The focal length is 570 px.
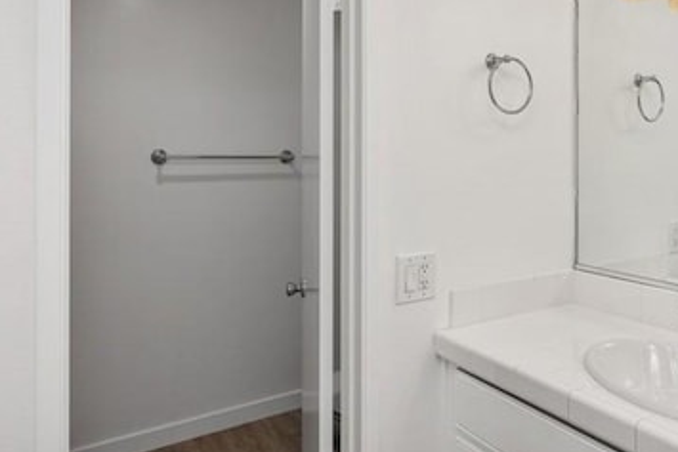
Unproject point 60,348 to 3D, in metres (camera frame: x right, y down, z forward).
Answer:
(-0.51, 0.22, 1.20)

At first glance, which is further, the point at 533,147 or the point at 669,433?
the point at 533,147

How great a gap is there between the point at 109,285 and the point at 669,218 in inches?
90.0

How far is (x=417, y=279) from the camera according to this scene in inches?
60.7

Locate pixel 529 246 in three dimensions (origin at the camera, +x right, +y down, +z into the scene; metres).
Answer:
(0.60, 0.07, 1.73)

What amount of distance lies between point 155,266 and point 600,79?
82.3 inches

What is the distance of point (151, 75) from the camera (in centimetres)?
267

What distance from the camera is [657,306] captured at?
1547 mm

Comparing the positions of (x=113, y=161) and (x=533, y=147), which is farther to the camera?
(x=113, y=161)

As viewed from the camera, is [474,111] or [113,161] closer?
[474,111]

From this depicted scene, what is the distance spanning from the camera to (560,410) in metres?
1.18

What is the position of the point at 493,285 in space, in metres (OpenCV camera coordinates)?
(0.46, 0.17, 1.67)

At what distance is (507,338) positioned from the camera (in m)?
1.51

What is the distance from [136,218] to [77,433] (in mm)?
932

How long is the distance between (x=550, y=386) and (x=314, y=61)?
1103mm

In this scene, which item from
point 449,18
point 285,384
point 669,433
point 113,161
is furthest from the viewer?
point 285,384

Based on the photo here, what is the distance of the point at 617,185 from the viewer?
1712 mm

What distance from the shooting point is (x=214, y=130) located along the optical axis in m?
2.84

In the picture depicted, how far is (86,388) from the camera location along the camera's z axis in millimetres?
2743

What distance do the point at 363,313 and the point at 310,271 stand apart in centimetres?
35

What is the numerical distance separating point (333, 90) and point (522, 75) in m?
0.59

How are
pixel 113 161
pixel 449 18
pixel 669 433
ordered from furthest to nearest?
pixel 113 161 → pixel 449 18 → pixel 669 433

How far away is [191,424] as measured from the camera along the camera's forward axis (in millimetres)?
2962
